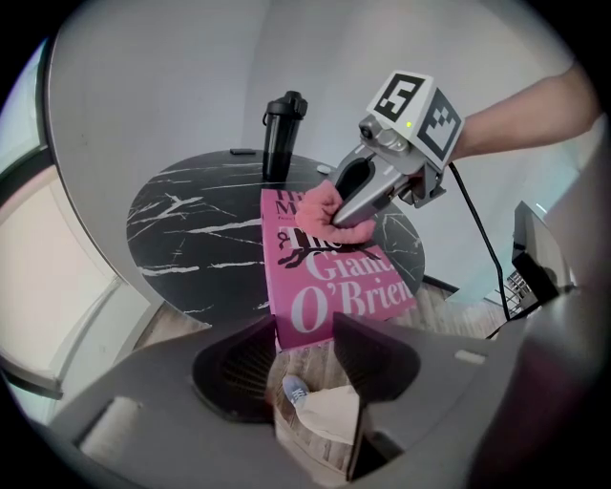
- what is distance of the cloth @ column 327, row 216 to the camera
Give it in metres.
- 0.174 metres
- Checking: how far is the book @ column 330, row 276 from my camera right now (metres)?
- 0.143 metres
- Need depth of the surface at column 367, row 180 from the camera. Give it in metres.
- 0.150 metres
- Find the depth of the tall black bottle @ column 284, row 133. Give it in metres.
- 0.284 metres
